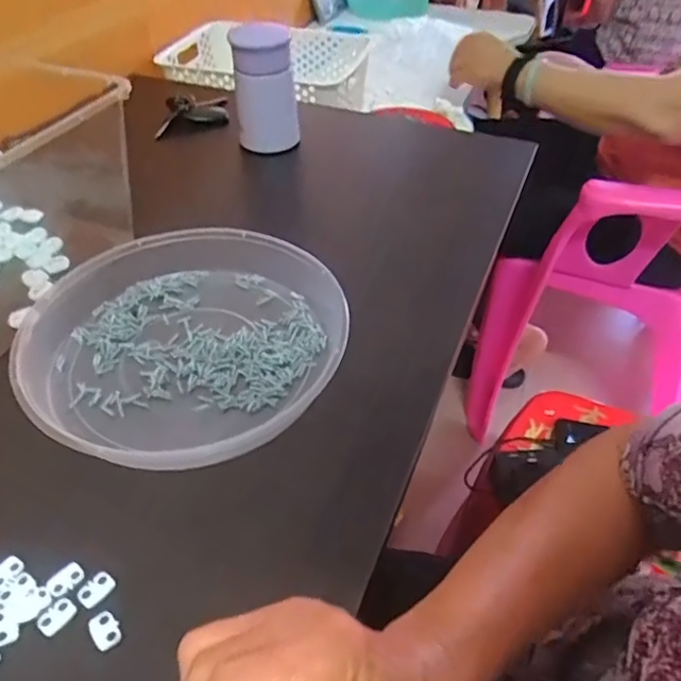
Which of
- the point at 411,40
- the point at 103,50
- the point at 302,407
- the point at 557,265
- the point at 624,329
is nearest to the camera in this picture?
the point at 302,407

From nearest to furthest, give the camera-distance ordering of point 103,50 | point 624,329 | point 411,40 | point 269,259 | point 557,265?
point 269,259
point 103,50
point 557,265
point 411,40
point 624,329

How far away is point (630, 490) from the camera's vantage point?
1.065 ft

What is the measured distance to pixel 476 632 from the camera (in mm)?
272

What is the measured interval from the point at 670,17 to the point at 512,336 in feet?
3.40

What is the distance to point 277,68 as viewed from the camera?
668 mm

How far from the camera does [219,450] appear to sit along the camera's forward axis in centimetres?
38.1

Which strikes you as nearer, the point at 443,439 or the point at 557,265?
the point at 557,265

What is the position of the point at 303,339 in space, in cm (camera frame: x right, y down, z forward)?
(-2.9, -0.1, 46.7)

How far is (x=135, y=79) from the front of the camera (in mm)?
849

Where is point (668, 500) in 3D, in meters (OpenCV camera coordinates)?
(0.167, 0.082, 0.303)

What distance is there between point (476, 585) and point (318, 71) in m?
0.95

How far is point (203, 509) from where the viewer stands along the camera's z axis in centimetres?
54.3

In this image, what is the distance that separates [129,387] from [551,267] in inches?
32.96

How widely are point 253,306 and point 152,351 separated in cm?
9.2

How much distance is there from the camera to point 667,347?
3.916ft

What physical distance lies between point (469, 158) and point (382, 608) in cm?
54.5

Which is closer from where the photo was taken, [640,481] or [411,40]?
[640,481]

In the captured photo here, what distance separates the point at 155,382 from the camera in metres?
0.44

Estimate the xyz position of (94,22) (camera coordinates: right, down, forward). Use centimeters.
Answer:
(-32.3, -41.6, 77.5)

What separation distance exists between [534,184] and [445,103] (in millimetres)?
224

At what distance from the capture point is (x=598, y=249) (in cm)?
98.6

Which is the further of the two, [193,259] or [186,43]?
[186,43]
